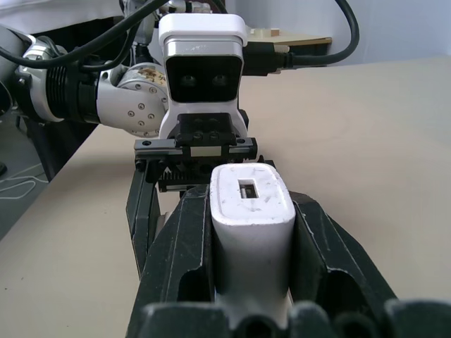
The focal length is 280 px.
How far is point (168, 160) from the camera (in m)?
0.165
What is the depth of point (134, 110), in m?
0.240
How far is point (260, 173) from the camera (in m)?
0.088
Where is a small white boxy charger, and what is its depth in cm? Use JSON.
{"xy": [251, 204], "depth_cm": 7.4}
